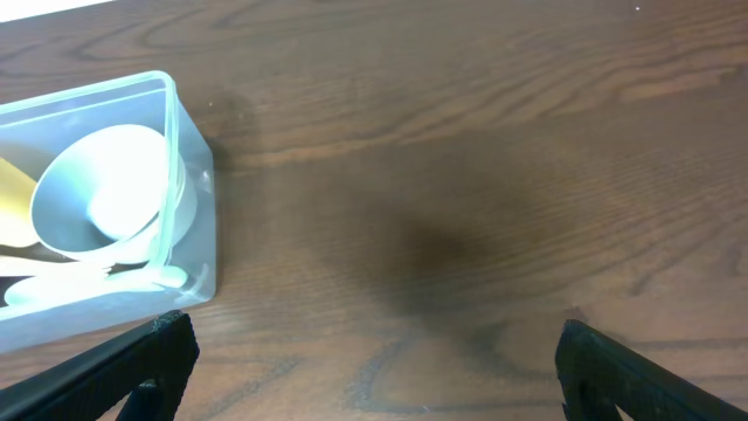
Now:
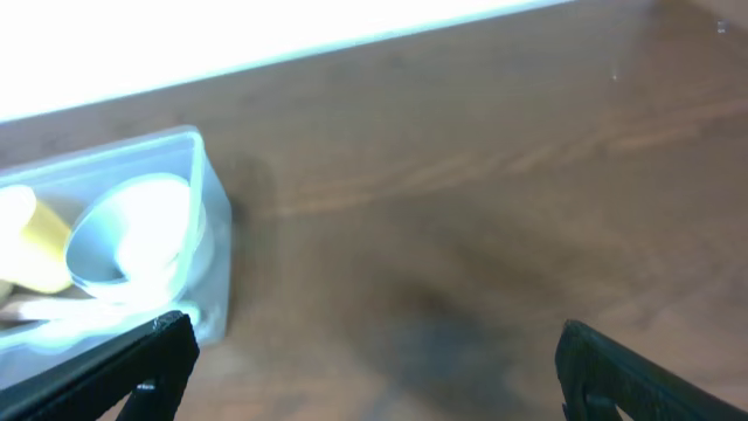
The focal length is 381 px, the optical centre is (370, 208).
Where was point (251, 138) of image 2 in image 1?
[229, 70]
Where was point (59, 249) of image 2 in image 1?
[22, 205]
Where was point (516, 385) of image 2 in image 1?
[509, 345]
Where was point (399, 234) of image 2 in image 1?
[395, 187]
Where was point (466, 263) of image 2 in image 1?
[465, 221]
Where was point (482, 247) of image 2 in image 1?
[482, 203]
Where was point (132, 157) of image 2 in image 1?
[93, 99]
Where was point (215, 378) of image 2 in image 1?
[209, 337]
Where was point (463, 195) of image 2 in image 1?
[464, 146]
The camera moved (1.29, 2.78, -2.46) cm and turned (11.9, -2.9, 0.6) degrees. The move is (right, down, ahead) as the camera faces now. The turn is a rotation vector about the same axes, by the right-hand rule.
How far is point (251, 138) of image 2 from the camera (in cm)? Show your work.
Match in image 1: (229, 70)
Lens distortion: small
Corrected for the turn = (229, 70) rotated by (-11.9, 2.9, -0.6) degrees = (256, 157)
Disparity in y = 157 - 138 = 19 px
Pixels from centre = 157 - 208 = -51 px
Depth = (focal length * move down - pixels from centre * move ahead) / disparity = (381 * 2.78 - (-51) * (-2.46)) / 19 = (1059.18 - 125.46) / 19 = 933.72 / 19 = 49.1 cm
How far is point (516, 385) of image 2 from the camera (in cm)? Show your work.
Match in image 1: (509, 345)
Lens distortion: small
Corrected for the turn = (509, 345) rotated by (-11.9, 2.9, -0.6) degrees = (550, 446)
Disparity in y = 446 - 385 = 61 px
Pixels from centre = 446 - 208 = 238 px
Depth = (focal length * move down - pixels from centre * move ahead) / disparity = (381 * 2.78 - 238 * (-2.46)) / 61 = (1059.18 - (-585.48)) / 61 = 1644.66 / 61 = 27.0 cm
